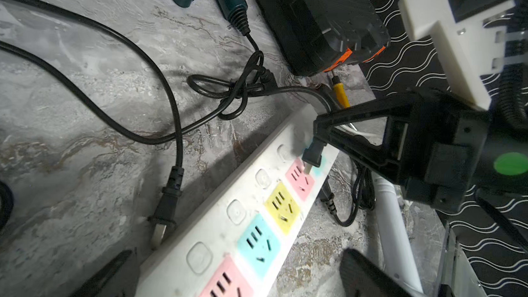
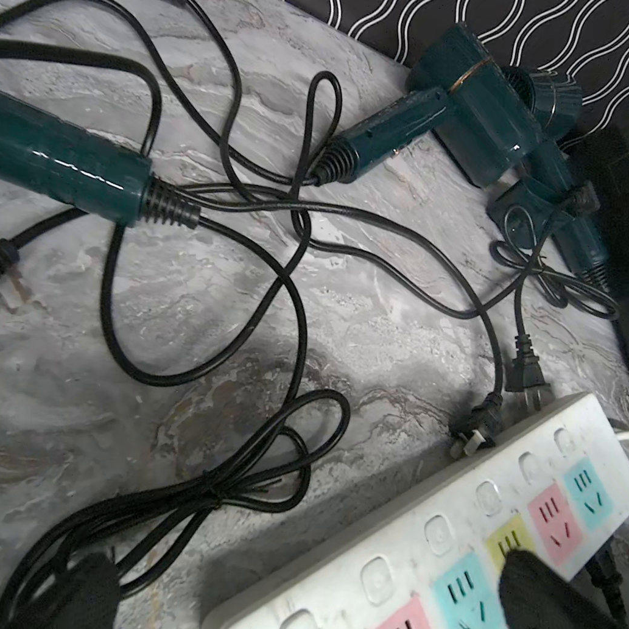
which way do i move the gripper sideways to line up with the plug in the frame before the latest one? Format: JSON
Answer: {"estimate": "left"}
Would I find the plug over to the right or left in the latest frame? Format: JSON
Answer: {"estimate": "right"}
